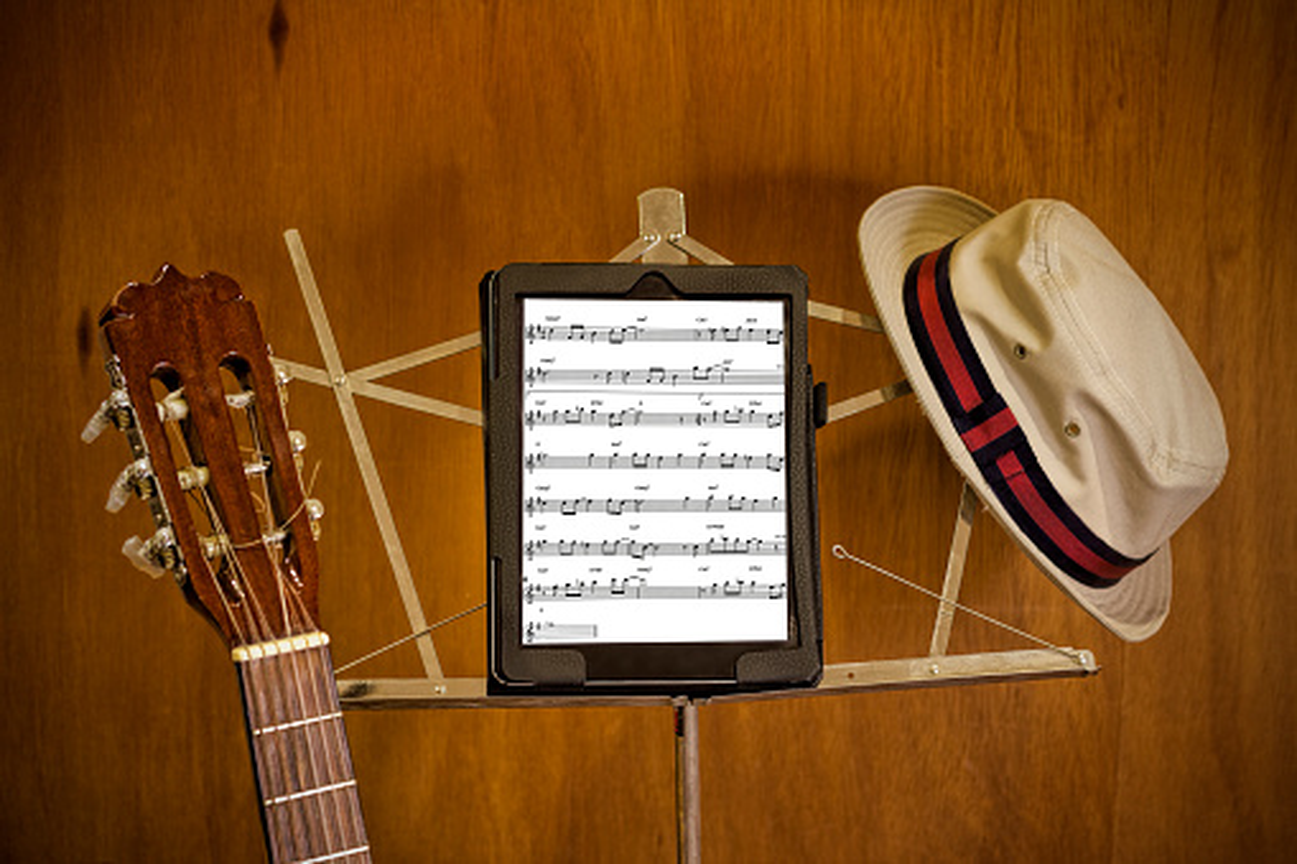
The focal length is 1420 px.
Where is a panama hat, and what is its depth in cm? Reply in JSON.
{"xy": [1048, 386], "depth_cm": 78.6}
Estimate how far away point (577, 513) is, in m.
0.779
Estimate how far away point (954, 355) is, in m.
0.814
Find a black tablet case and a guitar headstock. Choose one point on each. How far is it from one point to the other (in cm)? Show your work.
Black tablet case: at (508, 490), depth ≈ 77.3 cm
Guitar headstock: at (210, 454), depth ≈ 74.0 cm
Gap across the image ≈ 15.3 cm
Depth gap = 77.3 − 74.0 = 3.3 cm
Straight-line distance = √(gap across the image² + depth gap²) = √(15.3² + 3.3²) = 15.7 cm
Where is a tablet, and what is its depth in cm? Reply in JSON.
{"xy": [651, 480], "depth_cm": 78.1}
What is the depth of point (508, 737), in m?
1.009
